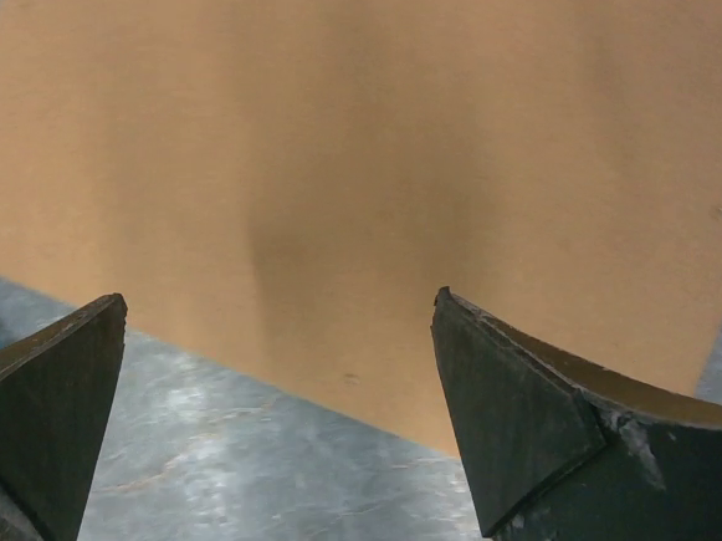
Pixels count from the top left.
[request] Along the line the hand is pointing, how far ahead of the fingertips does the brown cardboard board at pixel (302, 131) lie? Use inches. Number only.
[reply] 3
